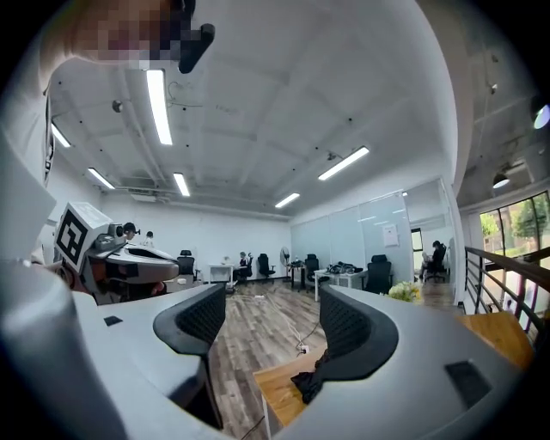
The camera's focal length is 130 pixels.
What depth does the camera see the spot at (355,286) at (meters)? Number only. 2.797
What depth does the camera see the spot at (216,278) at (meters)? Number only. 4.276
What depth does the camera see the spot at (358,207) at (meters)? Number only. 3.127
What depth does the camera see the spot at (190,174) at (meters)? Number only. 3.711
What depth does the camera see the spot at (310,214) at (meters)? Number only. 4.843
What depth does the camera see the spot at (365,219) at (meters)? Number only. 2.920
